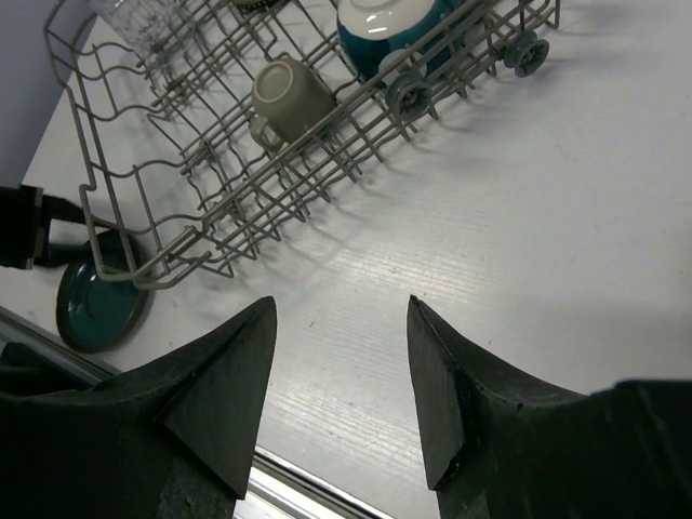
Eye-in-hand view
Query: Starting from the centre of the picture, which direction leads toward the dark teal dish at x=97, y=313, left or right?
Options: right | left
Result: left
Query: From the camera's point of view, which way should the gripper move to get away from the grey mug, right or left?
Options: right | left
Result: right
